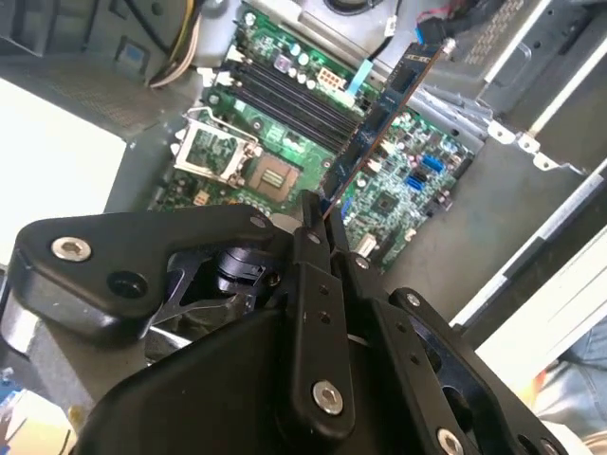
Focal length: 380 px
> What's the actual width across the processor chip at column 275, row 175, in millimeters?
40 mm
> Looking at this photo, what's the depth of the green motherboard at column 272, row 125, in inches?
13.5 in
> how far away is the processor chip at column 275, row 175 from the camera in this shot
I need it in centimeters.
36.4 cm
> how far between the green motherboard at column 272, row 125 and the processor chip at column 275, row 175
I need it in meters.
0.048 m
